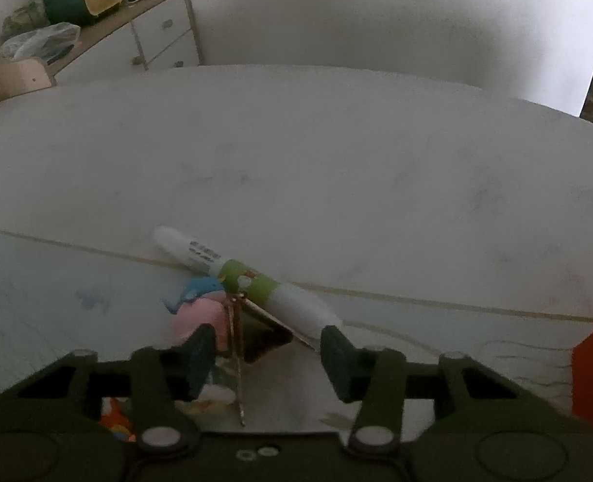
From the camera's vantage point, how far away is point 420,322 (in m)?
0.195

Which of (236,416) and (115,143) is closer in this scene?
(236,416)

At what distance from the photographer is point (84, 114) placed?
0.382 meters

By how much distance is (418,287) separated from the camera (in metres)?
0.209

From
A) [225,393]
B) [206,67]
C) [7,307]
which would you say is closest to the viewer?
[225,393]

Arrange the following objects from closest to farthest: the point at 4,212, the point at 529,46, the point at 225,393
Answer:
the point at 225,393, the point at 4,212, the point at 529,46

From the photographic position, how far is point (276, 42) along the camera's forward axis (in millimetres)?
956

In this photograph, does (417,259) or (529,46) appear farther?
(529,46)

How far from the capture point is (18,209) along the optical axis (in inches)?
11.05

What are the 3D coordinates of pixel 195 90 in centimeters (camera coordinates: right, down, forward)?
(-11.3, -17.3, 37.8)

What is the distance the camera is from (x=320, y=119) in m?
0.321

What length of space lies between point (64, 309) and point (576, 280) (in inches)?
14.20

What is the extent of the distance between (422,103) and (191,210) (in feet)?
0.816

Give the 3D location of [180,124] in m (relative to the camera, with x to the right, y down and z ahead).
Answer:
(-0.114, -0.117, 0.334)

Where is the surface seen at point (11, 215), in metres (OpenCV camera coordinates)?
(-0.281, -0.027, 0.277)

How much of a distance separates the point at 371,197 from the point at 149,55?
778mm

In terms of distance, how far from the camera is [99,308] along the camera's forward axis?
21.0 centimetres

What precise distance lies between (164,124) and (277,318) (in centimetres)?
25.1

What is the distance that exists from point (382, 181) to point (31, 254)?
290 mm

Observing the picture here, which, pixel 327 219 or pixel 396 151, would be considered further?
pixel 396 151

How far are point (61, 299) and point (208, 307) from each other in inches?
5.04

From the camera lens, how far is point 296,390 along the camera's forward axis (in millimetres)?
175

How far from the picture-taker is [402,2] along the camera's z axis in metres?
0.788
